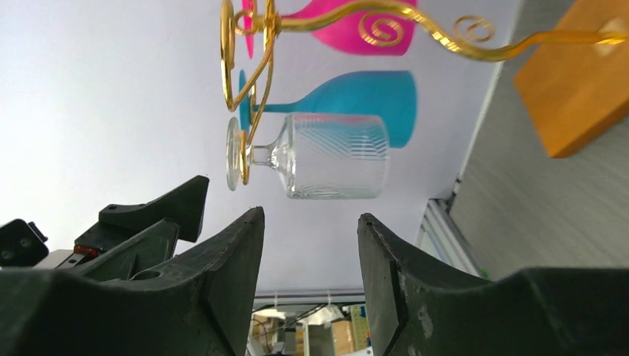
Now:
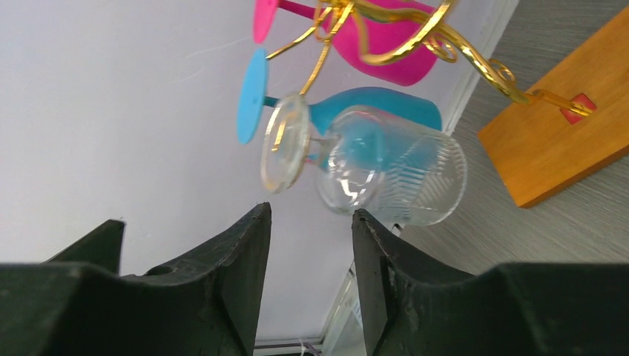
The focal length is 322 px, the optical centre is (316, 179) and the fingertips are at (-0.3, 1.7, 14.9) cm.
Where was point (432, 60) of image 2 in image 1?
[412, 28]
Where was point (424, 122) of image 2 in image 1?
[394, 97]
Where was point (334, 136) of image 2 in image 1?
[277, 140]
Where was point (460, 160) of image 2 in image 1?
[383, 143]
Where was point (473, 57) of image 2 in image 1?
[432, 28]
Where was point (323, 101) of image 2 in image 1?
[303, 99]
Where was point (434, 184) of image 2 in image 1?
[351, 170]
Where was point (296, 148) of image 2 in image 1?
[239, 159]
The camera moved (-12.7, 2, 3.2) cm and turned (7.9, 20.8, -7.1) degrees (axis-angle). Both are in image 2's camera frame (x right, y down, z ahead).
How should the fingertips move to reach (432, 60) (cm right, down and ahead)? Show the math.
Same point in image 1: (412, 28)
Lens distortion: small
Without the rotation = (412, 28) rotated by (-7.9, -20.8, 7.1) degrees = (304, 90)
Parallax in x = 304 − 432 = -128 px
Pixels from centre = 304 − 316 = -12 px
Depth = (focal length × move right − pixels from centre × move ahead) / parallax = (322 × (-12.7) − (-12) × 3.2) / (-128) = (-4089.4 − (-38.4)) / (-128) = -4051 / (-128) = 31.6 cm
Right of the camera = (x − centre x) × depth / focal length = (432 − 316) × 31.6 / 322 = 11.4 cm
Down from the camera = (y − centre y) × depth / focal length = (60 − 179) × 31.6 / 322 = -11.7 cm
Offset = (right, down, depth) − fingertips = (11.4, -11.7, 31.6) − (-0.3, 1.7, 14.9) = (11.7, -13.4, 16.7) cm
Would closing now pinch that exact spot? no
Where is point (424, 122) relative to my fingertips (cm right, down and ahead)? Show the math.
Same point in image 1: (394, 97)
Lens distortion: small
Without the rotation = (394, 97) rotated by (-7.9, -20.8, 7.1) degrees = (281, 147)
Parallax in x = 281 − 424 = -143 px
Pixels from centre = 281 − 316 = -35 px
Depth = (focal length × move right − pixels from centre × move ahead) / parallax = (322 × (-12.7) − (-35) × 3.2) / (-143) = (-4089.4 − (-112)) / (-143) = -3977.4 / (-143) = 27.8 cm
Right of the camera = (x − centre x) × depth / focal length = (424 − 316) × 27.8 / 322 = 9.3 cm
Down from the camera = (y − centre y) × depth / focal length = (122 − 179) × 27.8 / 322 = -4.9 cm
Offset = (right, down, depth) − fingertips = (9.3, -4.9, 27.8) − (-0.3, 1.7, 14.9) = (9.6, -6.6, 12.9) cm
Would closing now pinch that exact spot? no
